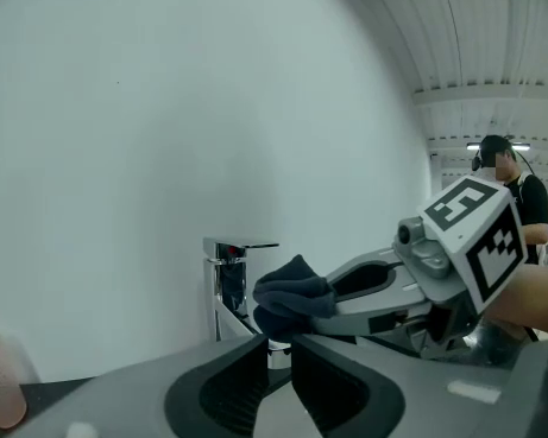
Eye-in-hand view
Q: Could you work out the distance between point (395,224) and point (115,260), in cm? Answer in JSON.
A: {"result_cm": 110.3}
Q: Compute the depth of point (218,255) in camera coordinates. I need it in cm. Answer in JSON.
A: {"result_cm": 17.8}
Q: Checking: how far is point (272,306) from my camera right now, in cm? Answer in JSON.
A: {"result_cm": 13.8}
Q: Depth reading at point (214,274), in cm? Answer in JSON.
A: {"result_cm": 17.7}
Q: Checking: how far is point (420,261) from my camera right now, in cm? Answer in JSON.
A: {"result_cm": 11.9}
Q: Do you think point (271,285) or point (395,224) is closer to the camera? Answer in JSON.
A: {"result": "point (271,285)"}
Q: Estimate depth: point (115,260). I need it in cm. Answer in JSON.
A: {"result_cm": 16.6}
